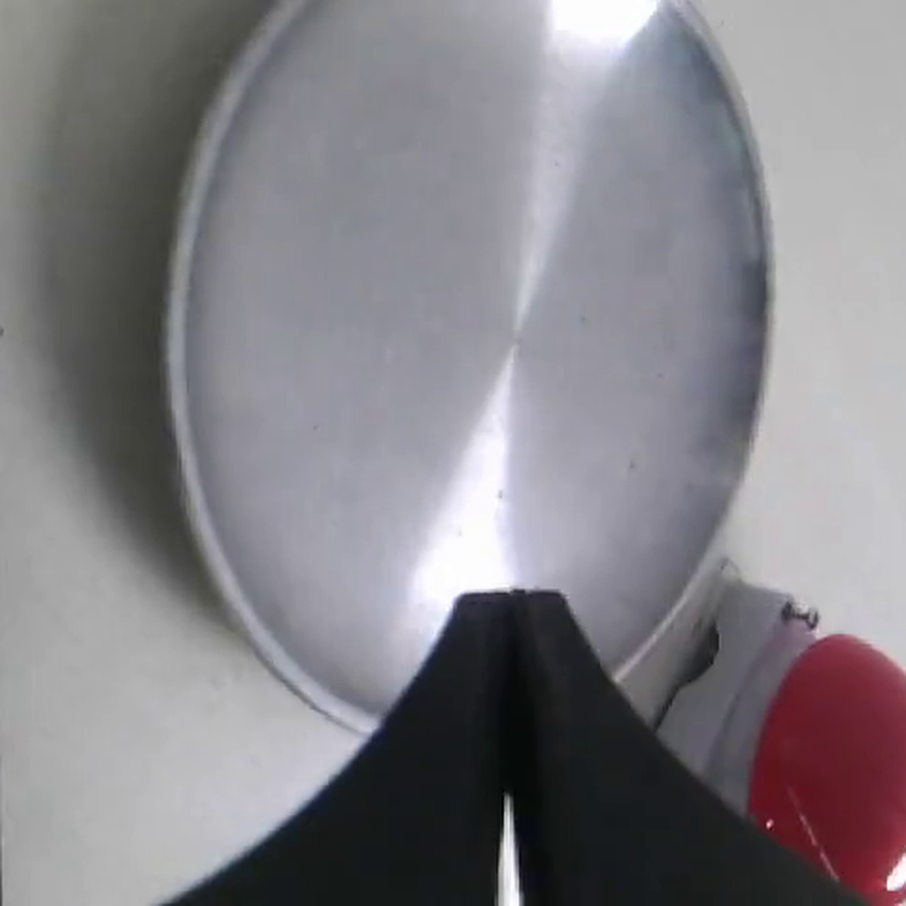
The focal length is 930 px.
Would moving the gripper 200 mm in its pointing direction leave it still before the dish @ <472, 321>? (Y/N)
N
Where's the dish @ <472, 321> relative to the claw, left or right?
left
